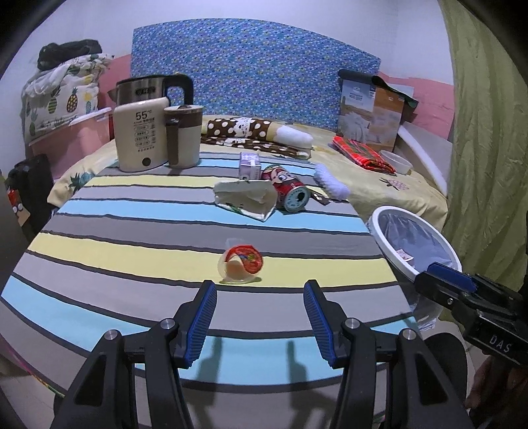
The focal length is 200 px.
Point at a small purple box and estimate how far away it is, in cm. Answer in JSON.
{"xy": [249, 165], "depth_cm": 33.2}
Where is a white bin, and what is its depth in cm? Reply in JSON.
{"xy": [409, 244], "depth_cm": 41.1}
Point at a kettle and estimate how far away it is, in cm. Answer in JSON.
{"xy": [145, 135], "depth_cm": 34.3}
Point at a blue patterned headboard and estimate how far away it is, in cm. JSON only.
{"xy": [250, 66], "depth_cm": 107.6}
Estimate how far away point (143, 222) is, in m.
0.257
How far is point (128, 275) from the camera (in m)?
0.186
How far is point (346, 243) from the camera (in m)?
0.282
